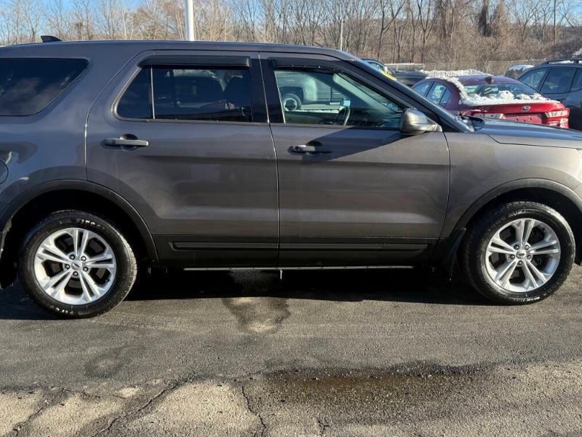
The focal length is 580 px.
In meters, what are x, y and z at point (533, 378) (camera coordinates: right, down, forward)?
(1.37, 0.90, 3.40)

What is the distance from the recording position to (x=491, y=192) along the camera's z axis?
164 inches

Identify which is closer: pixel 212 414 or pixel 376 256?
pixel 212 414

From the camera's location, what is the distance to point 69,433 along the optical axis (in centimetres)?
280

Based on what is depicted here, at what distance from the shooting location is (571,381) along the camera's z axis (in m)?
3.38

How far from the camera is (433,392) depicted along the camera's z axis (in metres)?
3.24

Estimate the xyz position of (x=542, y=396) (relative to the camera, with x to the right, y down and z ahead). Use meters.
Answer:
(1.34, 0.95, 3.21)

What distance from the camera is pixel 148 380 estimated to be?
10.8 feet

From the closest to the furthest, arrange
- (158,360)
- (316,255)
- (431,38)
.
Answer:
1. (158,360)
2. (316,255)
3. (431,38)

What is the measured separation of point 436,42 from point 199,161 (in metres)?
57.7

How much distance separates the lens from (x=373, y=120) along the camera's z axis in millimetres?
4132

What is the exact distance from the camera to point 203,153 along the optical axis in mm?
3931

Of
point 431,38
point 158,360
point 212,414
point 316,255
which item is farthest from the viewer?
point 431,38

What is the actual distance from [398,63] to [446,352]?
184 feet

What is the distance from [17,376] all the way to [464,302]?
314 centimetres

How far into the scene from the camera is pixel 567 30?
195 feet

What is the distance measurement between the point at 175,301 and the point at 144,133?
53.1 inches

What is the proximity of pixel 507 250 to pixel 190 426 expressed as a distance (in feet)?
8.69

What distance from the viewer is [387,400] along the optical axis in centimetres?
315

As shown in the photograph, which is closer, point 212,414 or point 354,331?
point 212,414

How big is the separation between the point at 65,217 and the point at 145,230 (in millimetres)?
559

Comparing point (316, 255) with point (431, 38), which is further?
point (431, 38)

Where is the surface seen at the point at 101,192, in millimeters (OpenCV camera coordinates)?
(-1286, -179, 3912)
